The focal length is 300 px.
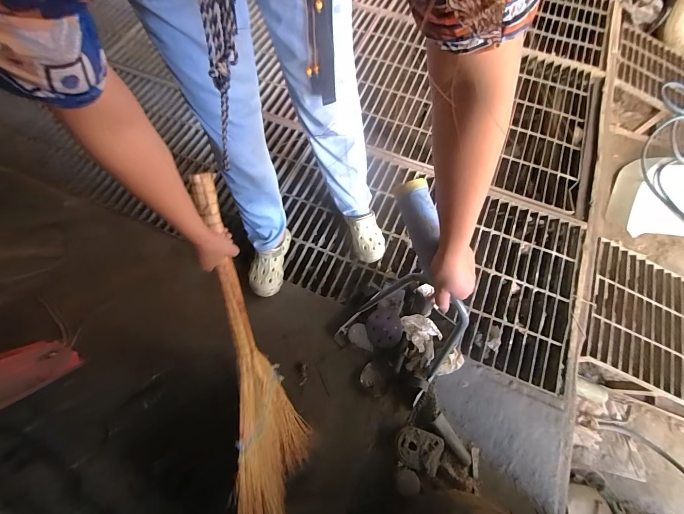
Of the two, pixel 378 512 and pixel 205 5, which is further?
pixel 378 512

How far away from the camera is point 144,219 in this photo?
1.142m

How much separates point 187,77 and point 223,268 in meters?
0.352

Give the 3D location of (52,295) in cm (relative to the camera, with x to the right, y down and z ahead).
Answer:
(-91.4, 12.0, 94.6)

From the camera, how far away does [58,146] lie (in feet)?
4.103

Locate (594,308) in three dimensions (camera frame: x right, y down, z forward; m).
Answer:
(0.887, 0.180, 1.055)

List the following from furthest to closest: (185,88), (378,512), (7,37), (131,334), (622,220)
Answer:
(622,220) → (131,334) → (378,512) → (185,88) → (7,37)

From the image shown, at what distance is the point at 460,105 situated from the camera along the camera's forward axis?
0.932ft

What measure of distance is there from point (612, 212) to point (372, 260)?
4.294 feet

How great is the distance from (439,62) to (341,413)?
34.95 inches

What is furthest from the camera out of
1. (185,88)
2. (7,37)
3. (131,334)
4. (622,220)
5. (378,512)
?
(622,220)

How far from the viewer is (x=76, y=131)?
323 mm

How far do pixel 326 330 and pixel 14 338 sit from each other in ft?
3.005

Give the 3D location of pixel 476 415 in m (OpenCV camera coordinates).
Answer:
(0.394, 0.462, 0.877)

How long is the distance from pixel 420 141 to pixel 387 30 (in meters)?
0.702

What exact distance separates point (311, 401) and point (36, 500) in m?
0.652

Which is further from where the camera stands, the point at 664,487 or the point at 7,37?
the point at 664,487

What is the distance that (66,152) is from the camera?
3.997 feet

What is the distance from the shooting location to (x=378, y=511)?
2.470 ft

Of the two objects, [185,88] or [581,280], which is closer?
[185,88]

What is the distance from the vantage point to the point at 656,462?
41.96 inches

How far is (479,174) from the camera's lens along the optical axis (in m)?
0.320

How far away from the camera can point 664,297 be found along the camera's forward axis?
1.112 m
